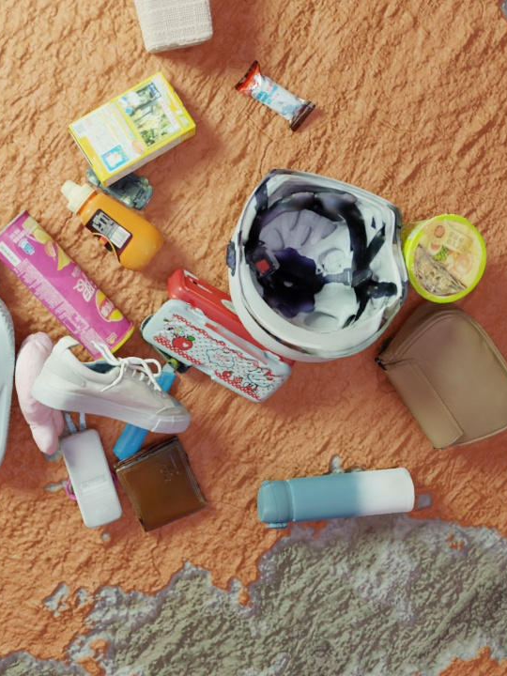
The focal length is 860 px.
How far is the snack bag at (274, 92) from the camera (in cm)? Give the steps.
Edges: (245, 74), (305, 119)
True size across the line of sight ≈ 9.8 cm
Size in pixels = sqrt((305 - 245)^2 + (119 - 74)^2) = 75 px
Distance = focal length * true size / size in pixels = 860 * 9.8 / 75 = 112.4 cm
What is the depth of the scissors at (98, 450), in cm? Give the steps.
Edges: (64, 412), (74, 499)
True size across the line of sight ≈ 12.3 cm
Size in pixels = sqrt((74 - 64)^2 + (499 - 412)^2) = 88 px
Distance = focal length * true size / size in pixels = 860 * 12.3 / 88 = 120.2 cm
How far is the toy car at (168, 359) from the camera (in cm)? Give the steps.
Edges: (144, 318), (183, 373)
True size across the line of sight ≈ 9.2 cm
Size in pixels = sqrt((183 - 144)^2 + (373 - 318)^2) = 67 px
Distance = focal length * true size / size in pixels = 860 * 9.2 / 67 = 118.1 cm
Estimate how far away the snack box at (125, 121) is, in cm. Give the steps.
Edges: (86, 158), (181, 100)
True size across the line of sight ≈ 14.1 cm
Size in pixels = sqrt((181 - 86)^2 + (158 - 100)^2) = 111 px
Distance = focal length * true size / size in pixels = 860 * 14.1 / 111 = 109.2 cm
